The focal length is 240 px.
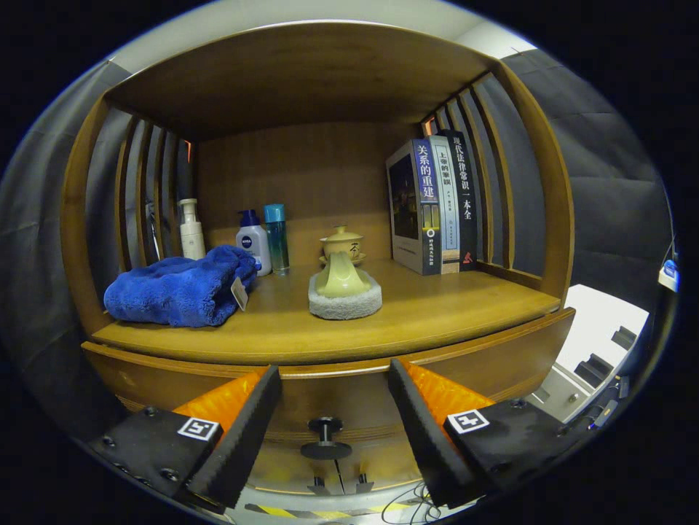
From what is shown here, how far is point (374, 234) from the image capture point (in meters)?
0.49

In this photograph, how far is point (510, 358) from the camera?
0.14 metres

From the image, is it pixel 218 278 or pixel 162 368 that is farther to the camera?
pixel 218 278

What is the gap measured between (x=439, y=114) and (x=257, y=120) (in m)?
0.36

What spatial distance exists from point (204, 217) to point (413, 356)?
494 mm

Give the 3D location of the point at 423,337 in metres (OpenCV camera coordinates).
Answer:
(0.056, 0.063, 0.164)

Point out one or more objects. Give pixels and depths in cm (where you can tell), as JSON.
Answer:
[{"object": "folded blue plush towel", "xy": [179, 288], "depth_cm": 17.1}, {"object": "small dark round drawer knob", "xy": [325, 429]}, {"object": "brown wooden countertop", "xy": [412, 317], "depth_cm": 20.0}, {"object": "lidded tea cup", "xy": [341, 243], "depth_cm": 39.7}]

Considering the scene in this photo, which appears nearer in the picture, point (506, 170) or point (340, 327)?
point (340, 327)

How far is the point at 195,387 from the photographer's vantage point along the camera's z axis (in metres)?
0.12

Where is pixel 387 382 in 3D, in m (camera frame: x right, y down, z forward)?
(0.026, 0.087, 0.133)

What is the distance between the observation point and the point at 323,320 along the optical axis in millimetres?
207

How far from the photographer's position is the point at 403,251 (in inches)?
16.50

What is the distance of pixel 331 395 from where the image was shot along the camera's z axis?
0.13m

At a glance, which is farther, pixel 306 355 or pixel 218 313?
pixel 218 313

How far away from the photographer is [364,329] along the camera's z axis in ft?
0.60

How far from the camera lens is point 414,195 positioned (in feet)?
1.09

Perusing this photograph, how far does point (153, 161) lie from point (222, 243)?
0.25 m

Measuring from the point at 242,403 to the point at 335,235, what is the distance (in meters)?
0.36
